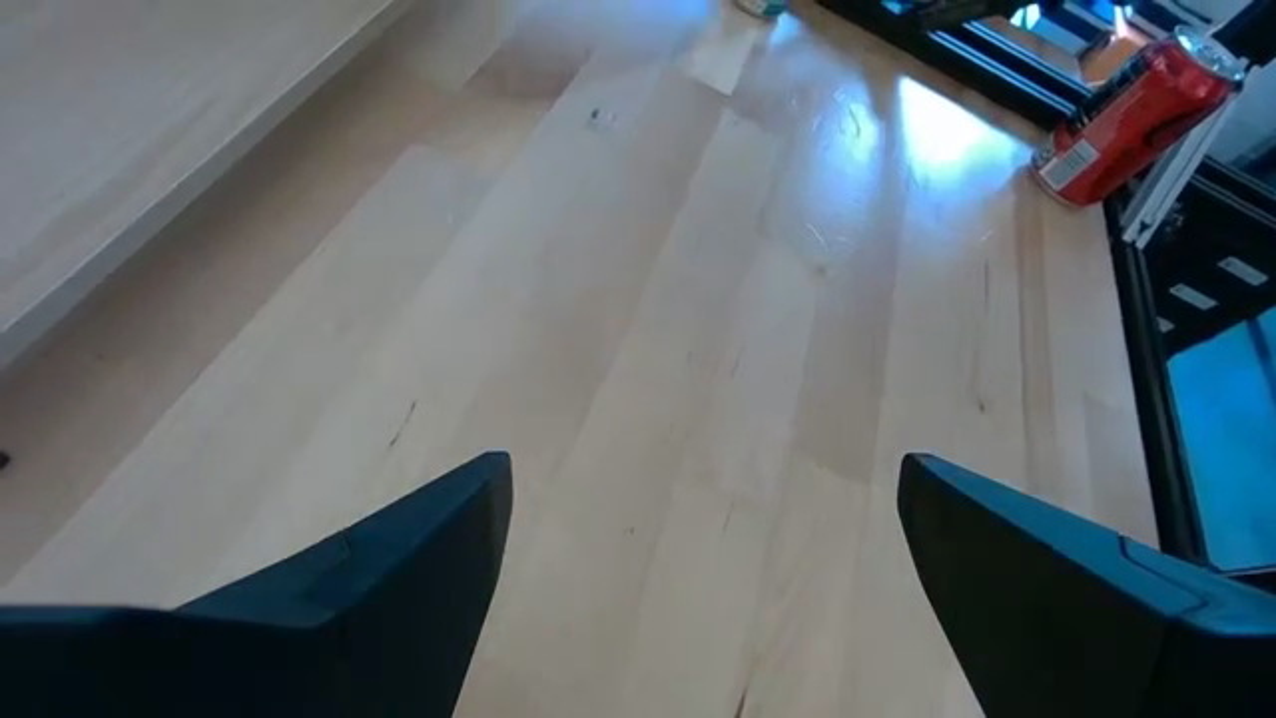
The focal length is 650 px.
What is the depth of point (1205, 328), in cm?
66.2
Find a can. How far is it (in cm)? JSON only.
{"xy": [1181, 76], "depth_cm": 42.7}
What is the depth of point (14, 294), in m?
0.189
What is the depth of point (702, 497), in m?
0.283
